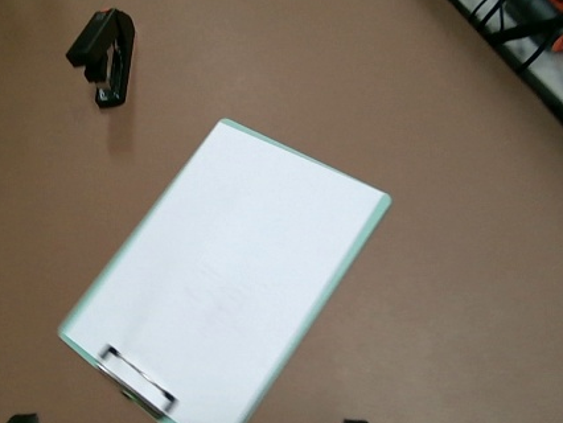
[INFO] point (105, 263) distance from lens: 54.8cm
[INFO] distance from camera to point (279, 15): 66.1cm
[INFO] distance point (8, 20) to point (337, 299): 67.1cm
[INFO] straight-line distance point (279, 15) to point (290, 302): 37.4cm
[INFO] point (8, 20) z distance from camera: 76.9cm
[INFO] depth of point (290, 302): 49.1cm
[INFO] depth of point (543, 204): 49.4cm
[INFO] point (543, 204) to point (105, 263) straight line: 44.2cm
